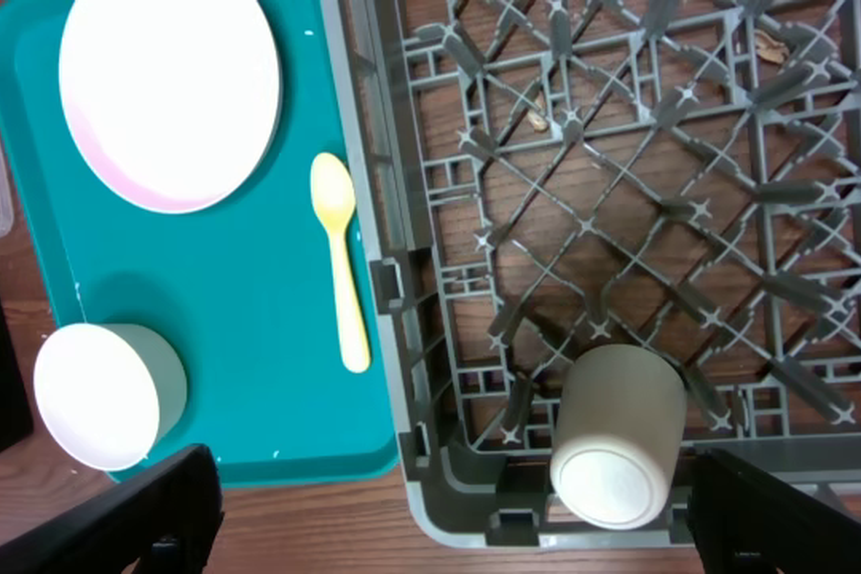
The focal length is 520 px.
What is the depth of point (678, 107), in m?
0.26
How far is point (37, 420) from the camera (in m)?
0.48
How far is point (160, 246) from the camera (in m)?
0.42
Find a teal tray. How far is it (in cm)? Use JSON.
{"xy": [211, 276], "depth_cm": 41.1}
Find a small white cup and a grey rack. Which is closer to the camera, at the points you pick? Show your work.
Small white cup: at (109, 375), depth ~ 39.7 cm
Grey rack: at (802, 200), depth ~ 26.8 cm
Depths: 26.8 < 39.7
Answer: grey rack
